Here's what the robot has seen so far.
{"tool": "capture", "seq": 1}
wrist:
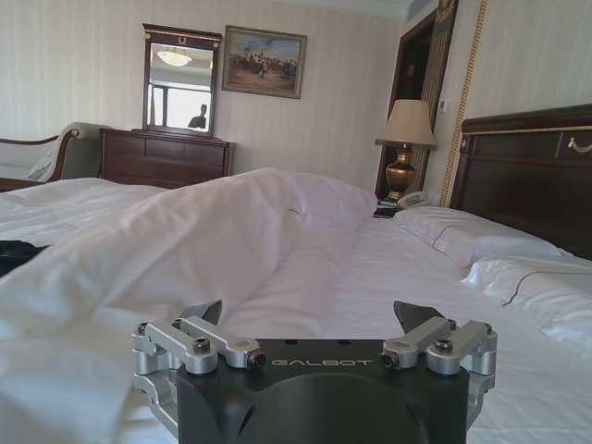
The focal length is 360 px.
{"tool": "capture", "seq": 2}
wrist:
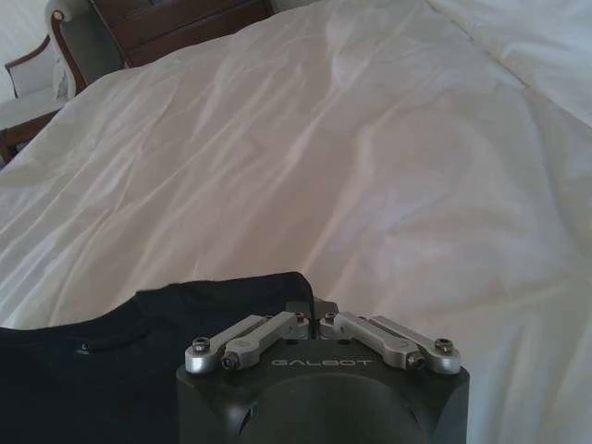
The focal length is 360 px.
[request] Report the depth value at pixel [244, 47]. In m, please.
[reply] 0.98 metres.
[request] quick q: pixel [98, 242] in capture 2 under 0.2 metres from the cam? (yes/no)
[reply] No.
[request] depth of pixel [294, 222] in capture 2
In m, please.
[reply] 0.41 metres.
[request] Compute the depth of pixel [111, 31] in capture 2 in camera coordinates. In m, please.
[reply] 2.51 metres.
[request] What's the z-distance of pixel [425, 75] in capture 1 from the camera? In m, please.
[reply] 2.90 metres.
